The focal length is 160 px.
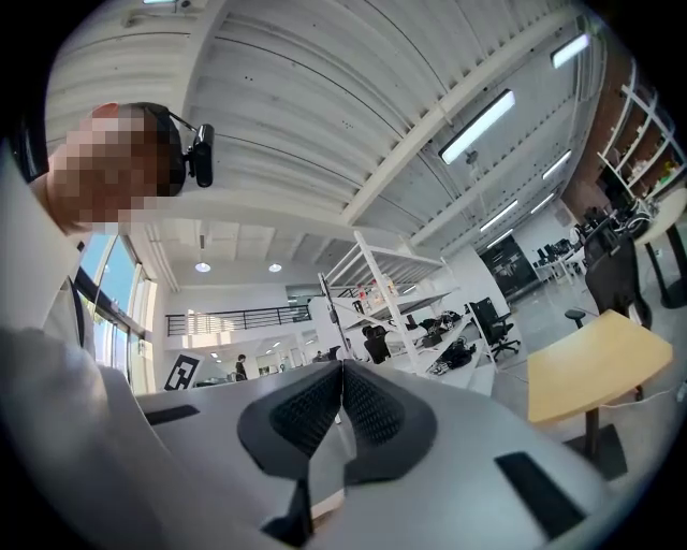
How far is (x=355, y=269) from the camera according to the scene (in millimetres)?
1400

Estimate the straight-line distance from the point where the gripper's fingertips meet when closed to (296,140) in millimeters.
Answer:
1741

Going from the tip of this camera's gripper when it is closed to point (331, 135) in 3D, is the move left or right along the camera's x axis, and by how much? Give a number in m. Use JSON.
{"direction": "left", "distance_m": 0.111}

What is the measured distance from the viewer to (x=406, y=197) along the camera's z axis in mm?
2228

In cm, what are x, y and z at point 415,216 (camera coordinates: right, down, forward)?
(133.5, -119.6, 274.0)

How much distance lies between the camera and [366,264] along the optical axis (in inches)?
54.61

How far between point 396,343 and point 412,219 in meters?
2.314

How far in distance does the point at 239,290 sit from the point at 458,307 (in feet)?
27.669

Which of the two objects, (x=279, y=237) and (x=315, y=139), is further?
(x=279, y=237)

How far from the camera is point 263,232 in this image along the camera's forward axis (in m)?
5.361

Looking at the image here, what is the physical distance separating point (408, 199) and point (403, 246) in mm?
941

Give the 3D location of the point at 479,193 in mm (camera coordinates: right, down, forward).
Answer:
(2493, -1606, 2258)

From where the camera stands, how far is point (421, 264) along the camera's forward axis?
5.924 feet

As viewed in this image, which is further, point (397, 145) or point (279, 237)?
point (279, 237)

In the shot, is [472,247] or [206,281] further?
[206,281]

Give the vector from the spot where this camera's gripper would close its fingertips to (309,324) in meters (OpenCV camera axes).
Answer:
(-1.609, 2.028, 7.362)

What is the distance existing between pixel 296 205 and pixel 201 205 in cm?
97.5

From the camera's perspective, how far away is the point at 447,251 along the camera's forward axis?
4.370 metres

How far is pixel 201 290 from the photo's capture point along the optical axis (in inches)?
211.29

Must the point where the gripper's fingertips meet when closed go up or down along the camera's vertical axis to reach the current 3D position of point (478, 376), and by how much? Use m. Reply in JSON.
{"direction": "down", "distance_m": 1.258}

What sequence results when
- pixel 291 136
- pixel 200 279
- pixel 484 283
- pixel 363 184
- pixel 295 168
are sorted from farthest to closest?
pixel 200 279, pixel 484 283, pixel 363 184, pixel 295 168, pixel 291 136

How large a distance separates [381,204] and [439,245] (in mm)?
2820

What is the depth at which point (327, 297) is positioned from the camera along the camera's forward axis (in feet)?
4.788

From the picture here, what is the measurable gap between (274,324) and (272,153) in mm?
6570

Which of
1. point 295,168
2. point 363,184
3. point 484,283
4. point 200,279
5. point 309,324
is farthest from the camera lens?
point 309,324

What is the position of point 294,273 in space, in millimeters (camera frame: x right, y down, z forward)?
(-2435, -382, 7843)

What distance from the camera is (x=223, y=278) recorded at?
5.821m
